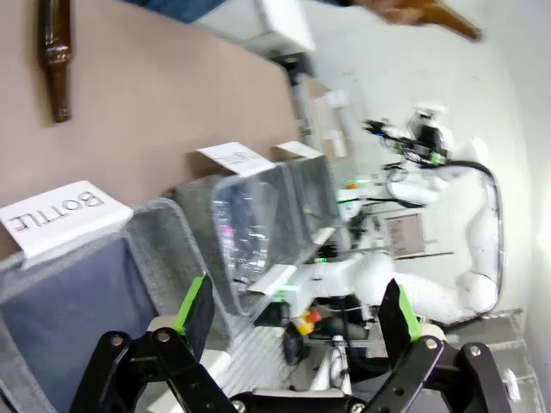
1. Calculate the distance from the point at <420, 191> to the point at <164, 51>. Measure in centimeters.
167.9 centimeters.
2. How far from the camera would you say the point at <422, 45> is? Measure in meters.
2.470 meters.
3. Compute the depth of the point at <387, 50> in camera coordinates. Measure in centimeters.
262.6 centimeters.
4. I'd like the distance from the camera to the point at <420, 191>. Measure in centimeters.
176.9 centimeters.
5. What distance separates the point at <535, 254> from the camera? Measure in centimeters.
214.9 centimeters.
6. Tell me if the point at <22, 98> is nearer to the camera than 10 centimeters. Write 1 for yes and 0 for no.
0
